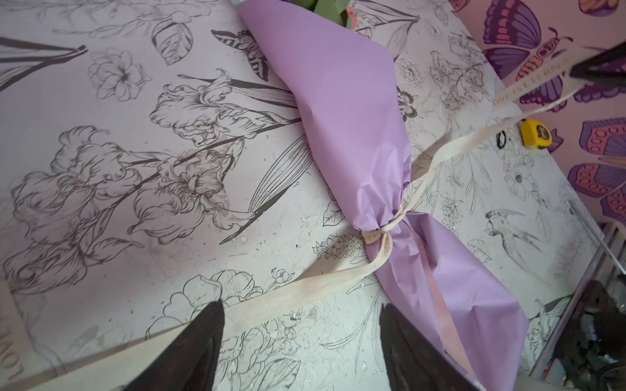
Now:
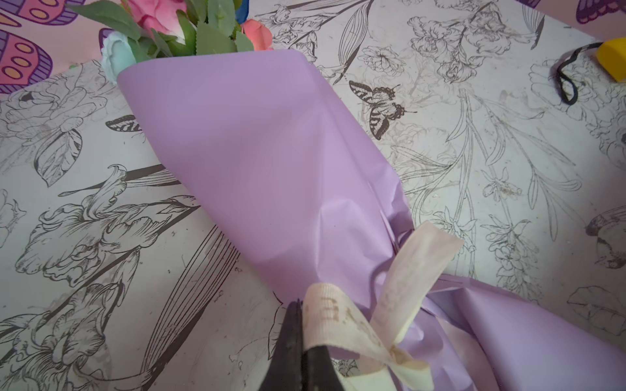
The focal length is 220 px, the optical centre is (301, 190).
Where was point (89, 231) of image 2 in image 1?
[206, 113]
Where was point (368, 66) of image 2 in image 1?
[401, 73]
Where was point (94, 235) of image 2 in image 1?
[209, 116]
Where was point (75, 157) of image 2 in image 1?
[188, 49]
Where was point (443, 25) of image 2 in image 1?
[450, 66]
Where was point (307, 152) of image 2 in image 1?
[387, 113]
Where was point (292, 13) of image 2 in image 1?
[357, 5]
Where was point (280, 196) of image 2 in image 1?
[370, 132]
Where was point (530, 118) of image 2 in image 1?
[479, 147]
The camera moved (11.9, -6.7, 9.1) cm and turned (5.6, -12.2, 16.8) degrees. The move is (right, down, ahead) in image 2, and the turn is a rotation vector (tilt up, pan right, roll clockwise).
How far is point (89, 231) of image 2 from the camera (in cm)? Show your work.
Same point in image 1: (206, 113)
Lens distortion: small
Corrected for the turn = (206, 113) rotated by (-5.6, 12.2, -16.8) degrees = (245, 162)
Disparity in x = 245 - 89 = 156 px
Pixels from centre = 245 - 301 = -56 px
Depth = (focal length * move right - pixels from centre * move ahead) / disparity = (220 * 11.9 - (-56) * 9.1) / 156 = (2618 - (-509.6)) / 156 = 3127.6 / 156 = 20.0 cm
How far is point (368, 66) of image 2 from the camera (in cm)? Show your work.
Same point in image 1: (401, 73)
Lens distortion: small, but non-square pixels can throw off triangulation
Depth by eye ~ 29.8 cm
